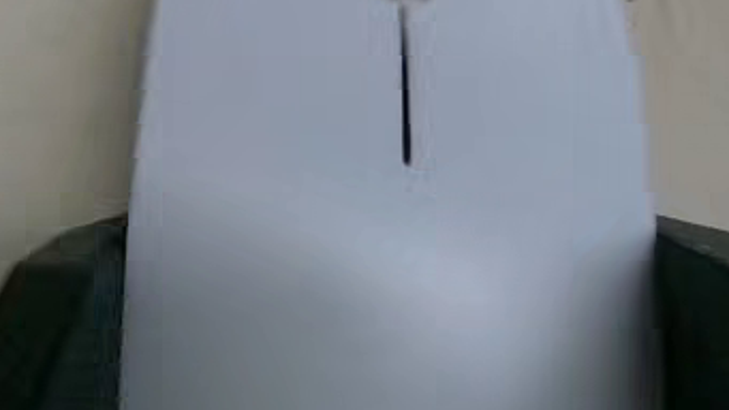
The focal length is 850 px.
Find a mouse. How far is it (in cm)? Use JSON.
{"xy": [392, 387], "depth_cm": 8.0}
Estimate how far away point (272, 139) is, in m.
0.09
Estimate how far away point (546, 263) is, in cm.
8.7
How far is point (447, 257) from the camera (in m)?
0.09
